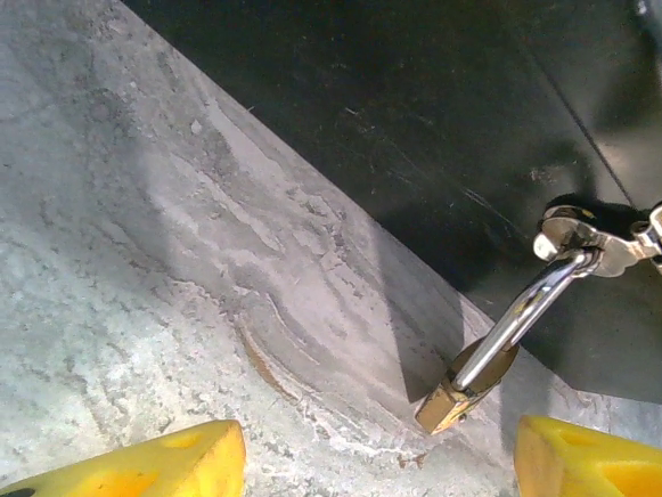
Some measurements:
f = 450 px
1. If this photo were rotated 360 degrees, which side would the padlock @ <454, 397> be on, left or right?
right
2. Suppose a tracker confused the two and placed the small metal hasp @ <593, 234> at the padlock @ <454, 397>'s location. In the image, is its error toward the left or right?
left
